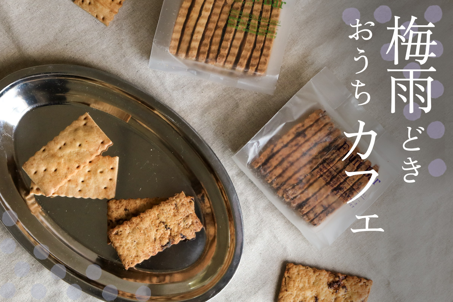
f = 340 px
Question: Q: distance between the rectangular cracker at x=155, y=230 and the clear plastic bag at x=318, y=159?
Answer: A string stretched from the rectangular cracker at x=155, y=230 to the clear plastic bag at x=318, y=159 would measure 5.2 inches.

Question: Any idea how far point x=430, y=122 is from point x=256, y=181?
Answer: Going straight from point x=430, y=122 to point x=256, y=181 covers 5.9 inches.

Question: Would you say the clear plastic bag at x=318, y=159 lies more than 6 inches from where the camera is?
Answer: Yep

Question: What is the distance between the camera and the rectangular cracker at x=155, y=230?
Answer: In this image, the depth of the rectangular cracker at x=155, y=230 is roughly 9.9 inches.

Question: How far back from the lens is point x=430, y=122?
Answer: The distance from the camera to point x=430, y=122 is 10.8 inches.

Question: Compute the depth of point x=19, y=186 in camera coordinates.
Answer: From the lens, point x=19, y=186 is about 10.2 inches away.

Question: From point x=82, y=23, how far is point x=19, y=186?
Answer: The 3D distance between point x=82, y=23 and point x=19, y=186 comes to 5.3 inches.

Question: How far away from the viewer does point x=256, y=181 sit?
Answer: The estimated depth of point x=256, y=181 from the camera is 10.3 inches.

